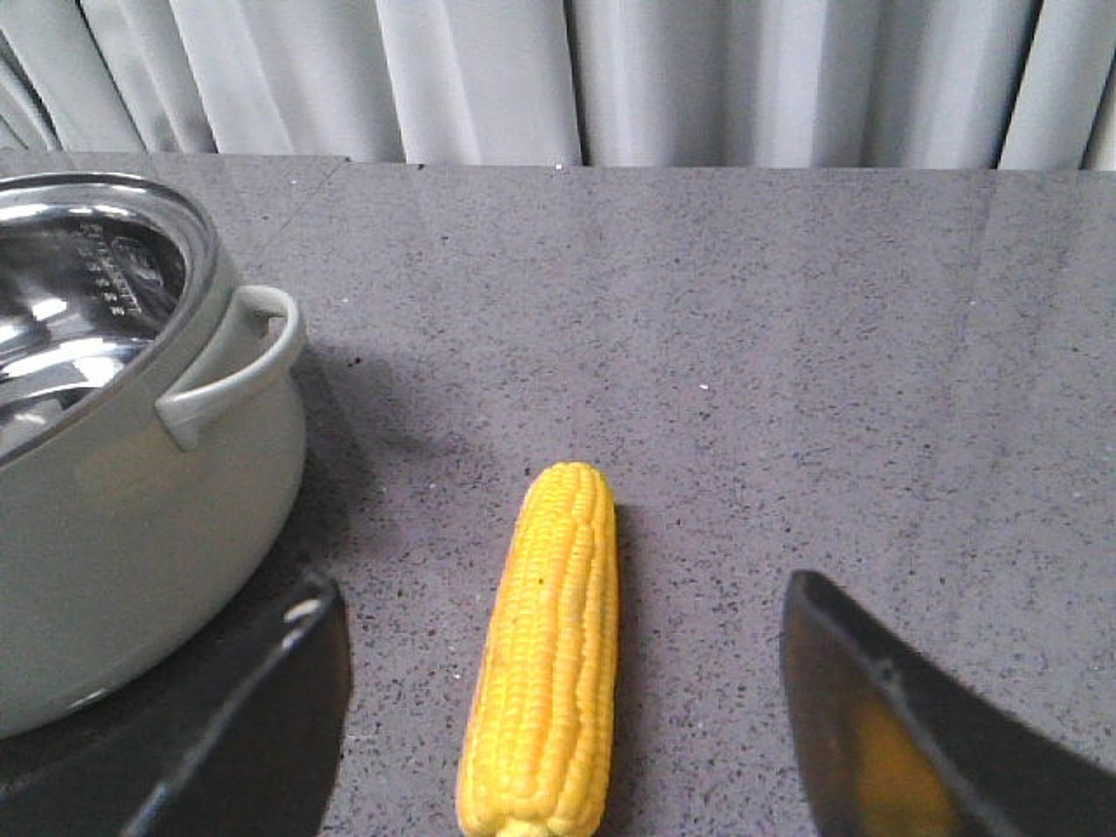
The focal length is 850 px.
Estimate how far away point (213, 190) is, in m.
0.700
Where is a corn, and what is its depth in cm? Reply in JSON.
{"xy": [536, 754], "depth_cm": 26.7}
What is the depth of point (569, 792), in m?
0.262
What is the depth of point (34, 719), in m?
0.318
